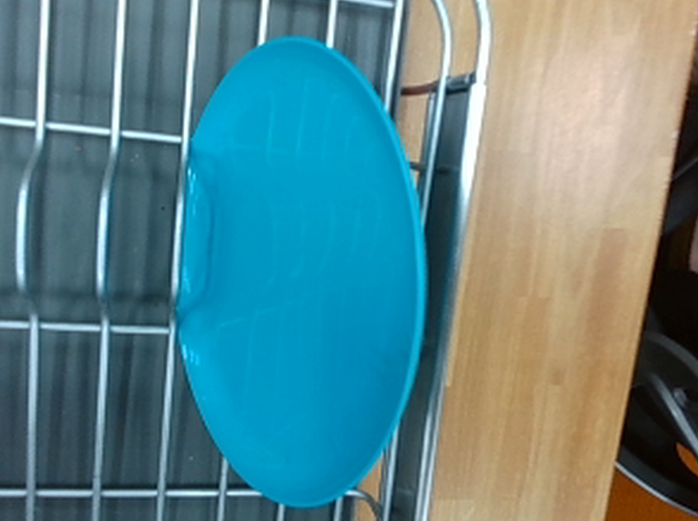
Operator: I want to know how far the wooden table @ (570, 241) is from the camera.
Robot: 43.1 cm
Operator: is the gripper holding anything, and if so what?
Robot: nothing that can be seen
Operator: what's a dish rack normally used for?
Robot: it holds washed dishes while they drip dry.
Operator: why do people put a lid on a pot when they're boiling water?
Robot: it keeps the heat in so the water boils faster.
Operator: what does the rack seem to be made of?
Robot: metal wire
